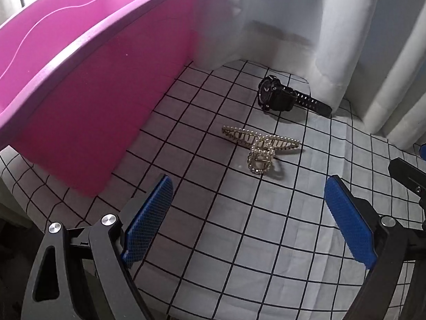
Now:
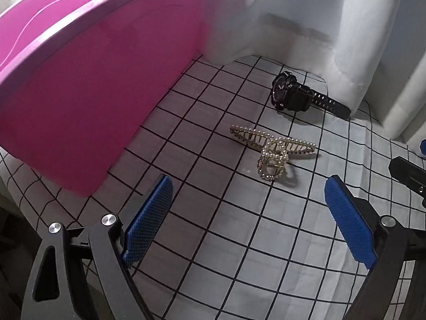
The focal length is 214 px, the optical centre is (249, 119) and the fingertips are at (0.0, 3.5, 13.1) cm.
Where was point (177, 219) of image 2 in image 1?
[178, 212]
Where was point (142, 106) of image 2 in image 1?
[141, 111]
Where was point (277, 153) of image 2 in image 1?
[264, 150]
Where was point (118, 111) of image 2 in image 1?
[121, 117]
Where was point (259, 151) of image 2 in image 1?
[248, 148]
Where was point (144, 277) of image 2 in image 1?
[150, 267]
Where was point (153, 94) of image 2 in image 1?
[150, 99]
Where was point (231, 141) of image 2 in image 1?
[222, 140]
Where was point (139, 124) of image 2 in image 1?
[138, 128]
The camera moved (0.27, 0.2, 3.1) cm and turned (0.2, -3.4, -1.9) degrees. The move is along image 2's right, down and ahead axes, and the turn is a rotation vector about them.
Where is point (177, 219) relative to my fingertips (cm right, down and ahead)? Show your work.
Match in image 1: (178, 212)
Lens distortion: large, but it has little effect on this depth
Without the rotation = (178, 212) rotated by (-0.2, 3.4, 1.9) degrees = (189, 209)
Shift in x = 189 - 177 = 12 px
Pixels from centre = 189 - 249 = -60 px
Depth = (focal length * move right - pixels from centre * move ahead) / shift = (214 * 0.27 - (-60) * 3.1) / 12 = (57.78 - (-186)) / 12 = 243.78 / 12 = 20.3 cm
Right of the camera ≈ -7.7 cm
Down from the camera ≈ 10.8 cm
Offset = (right, down, depth) - fingertips = (-7.7, 10.8, 20.3) - (0.0, 3.5, 13.1) = (-7.7, 7.3, 7.2) cm
Between the fingers? no
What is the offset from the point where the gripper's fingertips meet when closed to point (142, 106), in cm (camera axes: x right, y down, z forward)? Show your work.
Match in image 1: (141, 111)
Lens distortion: too large to triangulate
Depth ≈ 25.0 cm
Right of the camera ≈ -13.6 cm
Down from the camera ≈ -1.6 cm
Offset = (right, down, depth) - fingertips = (-13.6, -1.6, 25.0) - (0.0, 3.5, 13.1) = (-13.6, -5.1, 11.9) cm
Between the fingers? no
